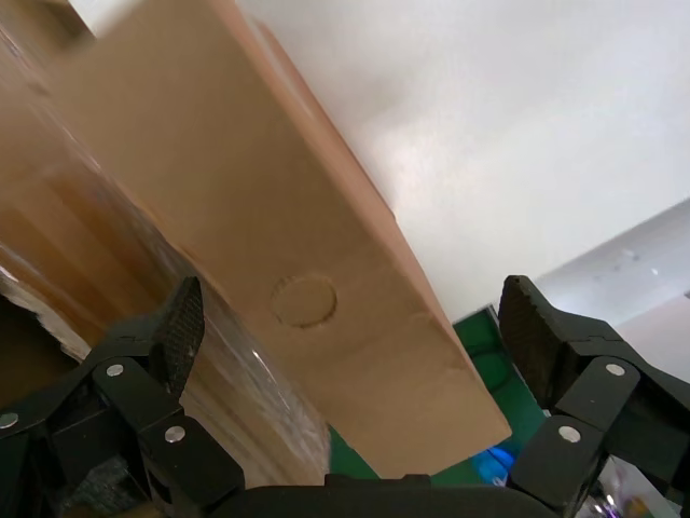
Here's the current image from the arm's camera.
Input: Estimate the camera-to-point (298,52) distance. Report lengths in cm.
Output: 34.7
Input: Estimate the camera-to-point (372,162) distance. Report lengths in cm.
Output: 39.6
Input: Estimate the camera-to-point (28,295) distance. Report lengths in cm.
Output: 17.7
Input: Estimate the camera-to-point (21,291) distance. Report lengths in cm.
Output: 17.6
